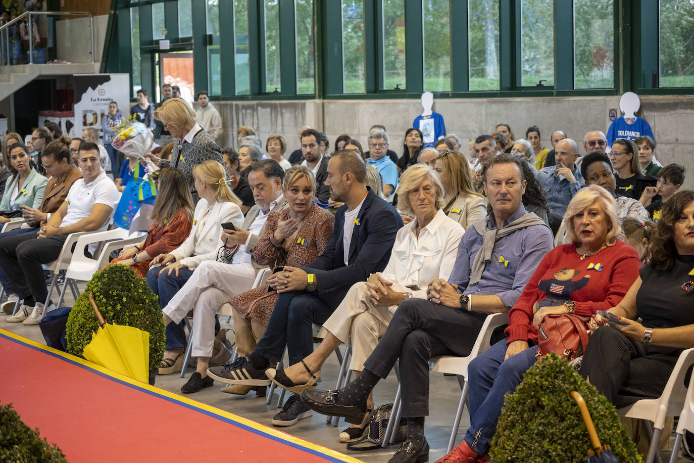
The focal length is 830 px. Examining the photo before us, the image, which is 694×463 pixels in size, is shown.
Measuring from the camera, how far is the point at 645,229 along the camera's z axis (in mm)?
4332

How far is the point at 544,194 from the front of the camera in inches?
184

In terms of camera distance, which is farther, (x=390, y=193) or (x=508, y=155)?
(x=390, y=193)

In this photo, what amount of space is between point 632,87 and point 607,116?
1.45ft

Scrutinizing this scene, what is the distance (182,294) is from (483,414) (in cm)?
254

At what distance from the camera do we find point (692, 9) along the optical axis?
934 centimetres

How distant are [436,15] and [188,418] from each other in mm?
10278

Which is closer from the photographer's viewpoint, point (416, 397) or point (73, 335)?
point (416, 397)

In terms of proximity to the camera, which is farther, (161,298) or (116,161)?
(116,161)

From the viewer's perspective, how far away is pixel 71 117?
17500 millimetres

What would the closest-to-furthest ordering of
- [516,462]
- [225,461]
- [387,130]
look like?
[516,462]
[225,461]
[387,130]

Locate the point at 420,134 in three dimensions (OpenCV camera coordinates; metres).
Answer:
(0.88, -1.15, 9.82)

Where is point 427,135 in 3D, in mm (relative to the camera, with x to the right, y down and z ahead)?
(1179, -1409, 12203)

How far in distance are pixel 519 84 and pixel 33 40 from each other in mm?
12568

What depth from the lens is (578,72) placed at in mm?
10633

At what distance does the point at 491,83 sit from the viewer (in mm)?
11836

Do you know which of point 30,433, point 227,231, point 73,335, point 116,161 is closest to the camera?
point 30,433

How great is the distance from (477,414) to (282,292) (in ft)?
5.24

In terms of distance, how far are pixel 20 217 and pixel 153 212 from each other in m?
2.82

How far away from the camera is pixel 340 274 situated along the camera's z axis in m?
4.52

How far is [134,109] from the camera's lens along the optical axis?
16703 millimetres

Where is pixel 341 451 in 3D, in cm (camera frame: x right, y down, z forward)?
(-3, 104, 393)

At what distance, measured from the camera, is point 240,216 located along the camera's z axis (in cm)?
565
